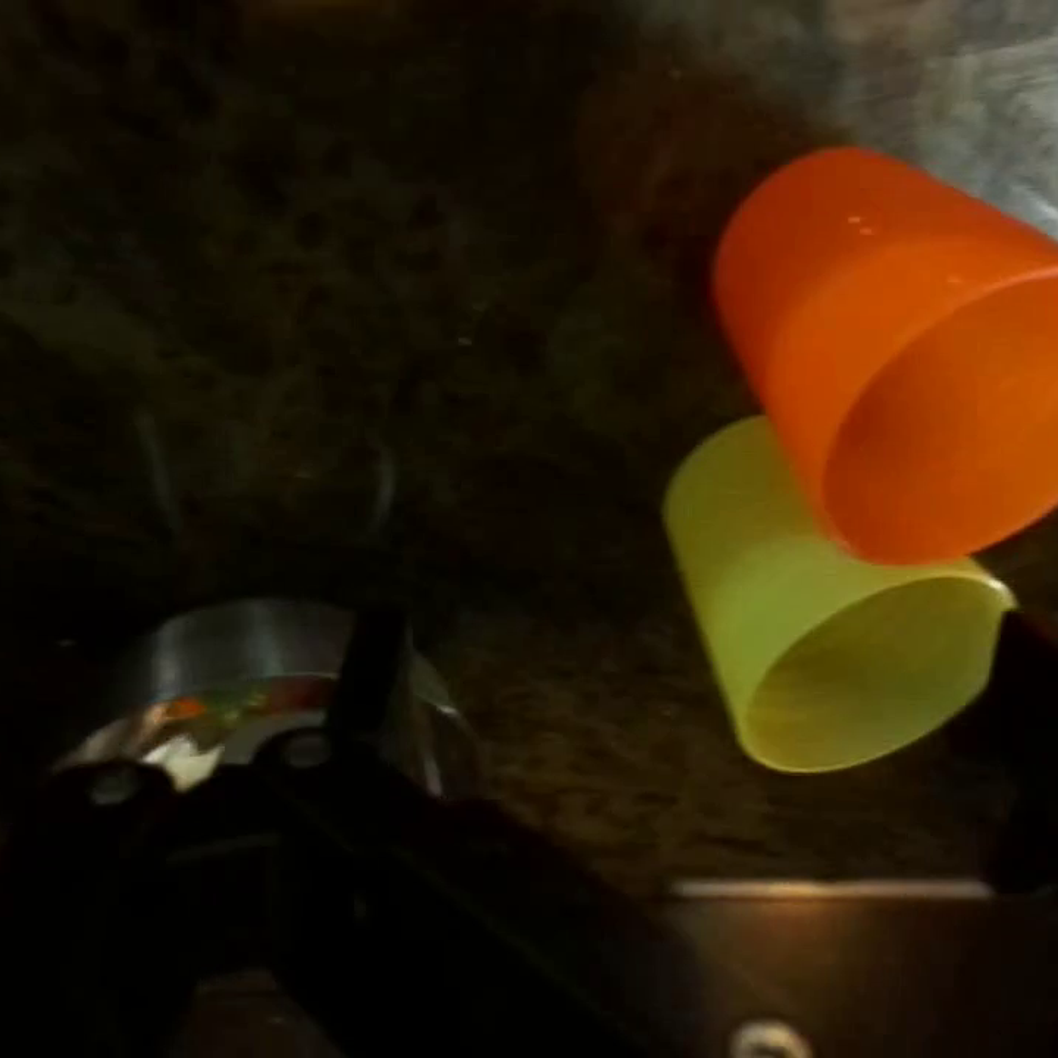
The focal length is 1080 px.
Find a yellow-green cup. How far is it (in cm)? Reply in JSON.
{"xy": [853, 641], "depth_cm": 31.2}
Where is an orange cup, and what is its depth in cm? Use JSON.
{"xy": [949, 350], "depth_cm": 27.0}
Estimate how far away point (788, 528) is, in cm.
28.3
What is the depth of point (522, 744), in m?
0.408
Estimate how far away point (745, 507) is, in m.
0.296
